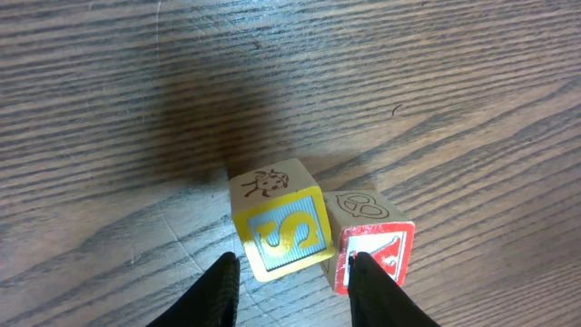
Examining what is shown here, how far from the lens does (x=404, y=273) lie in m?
0.115

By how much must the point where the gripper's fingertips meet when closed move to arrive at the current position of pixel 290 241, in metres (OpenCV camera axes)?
(0.000, -0.008, 0.002)

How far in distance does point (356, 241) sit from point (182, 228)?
0.230 ft

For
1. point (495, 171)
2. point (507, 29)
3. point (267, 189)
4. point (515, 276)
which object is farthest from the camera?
point (515, 276)

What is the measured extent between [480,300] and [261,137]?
0.546 feet

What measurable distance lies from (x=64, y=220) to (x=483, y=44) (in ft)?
0.601

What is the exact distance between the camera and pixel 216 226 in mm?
125

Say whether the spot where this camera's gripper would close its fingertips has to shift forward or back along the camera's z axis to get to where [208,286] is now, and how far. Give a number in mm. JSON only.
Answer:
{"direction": "back", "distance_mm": 25}

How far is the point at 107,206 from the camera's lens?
0.112 meters

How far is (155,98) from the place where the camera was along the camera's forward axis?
104mm

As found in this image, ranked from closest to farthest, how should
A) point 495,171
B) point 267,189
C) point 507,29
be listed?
point 267,189 < point 507,29 < point 495,171

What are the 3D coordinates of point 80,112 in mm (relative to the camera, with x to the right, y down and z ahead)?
(-73, -18, 101)

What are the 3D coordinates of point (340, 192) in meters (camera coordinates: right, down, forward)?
(0.022, 0.012, 0.130)

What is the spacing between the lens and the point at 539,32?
0.128 m

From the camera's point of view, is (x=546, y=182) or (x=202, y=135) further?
(x=546, y=182)

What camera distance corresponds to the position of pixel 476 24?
121mm

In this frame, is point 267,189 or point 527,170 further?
point 527,170

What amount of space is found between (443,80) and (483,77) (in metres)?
0.020

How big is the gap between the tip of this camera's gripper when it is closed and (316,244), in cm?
1.2

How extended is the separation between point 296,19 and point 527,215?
162 millimetres

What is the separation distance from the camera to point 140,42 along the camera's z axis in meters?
0.098

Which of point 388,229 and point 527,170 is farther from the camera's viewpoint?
point 527,170

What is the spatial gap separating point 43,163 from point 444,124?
16.1 cm

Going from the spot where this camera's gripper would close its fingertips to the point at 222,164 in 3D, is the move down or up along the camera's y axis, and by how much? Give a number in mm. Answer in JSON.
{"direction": "up", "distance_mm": 33}

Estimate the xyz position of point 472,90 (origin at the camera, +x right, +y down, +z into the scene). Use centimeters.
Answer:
(8.1, -3.3, 13.0)

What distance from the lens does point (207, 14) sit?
0.327 feet

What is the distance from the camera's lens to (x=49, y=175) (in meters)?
0.105
